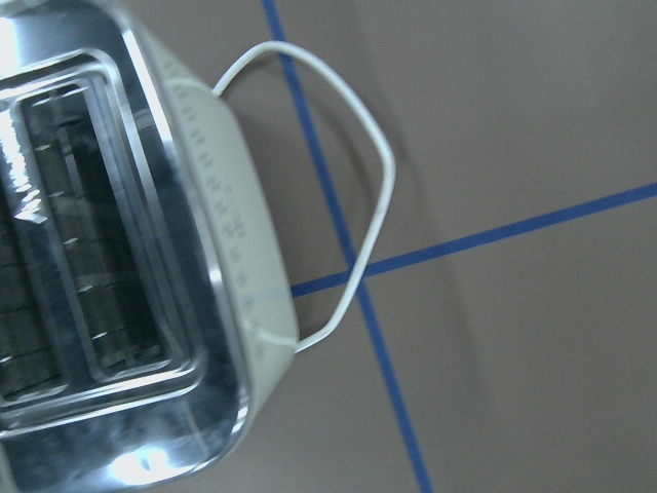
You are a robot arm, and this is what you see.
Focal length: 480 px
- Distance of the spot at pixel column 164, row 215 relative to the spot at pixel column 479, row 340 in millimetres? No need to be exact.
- 273 millimetres
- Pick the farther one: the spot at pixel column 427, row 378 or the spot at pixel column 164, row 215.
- the spot at pixel column 427, row 378
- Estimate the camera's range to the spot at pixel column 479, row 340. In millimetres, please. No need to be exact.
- 385 millimetres
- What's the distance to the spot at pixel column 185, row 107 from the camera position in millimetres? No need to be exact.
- 245 millimetres
